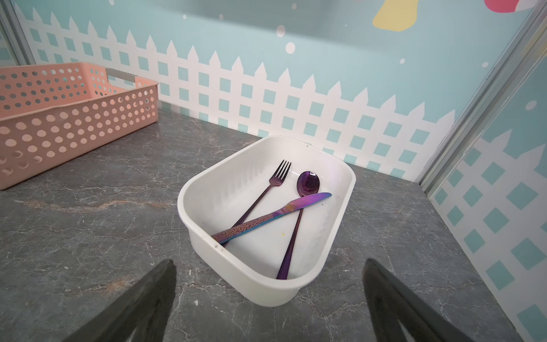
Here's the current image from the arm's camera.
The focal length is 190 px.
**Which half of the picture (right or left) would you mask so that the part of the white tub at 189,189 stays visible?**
Right.

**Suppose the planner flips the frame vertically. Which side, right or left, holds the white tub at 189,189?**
Left.

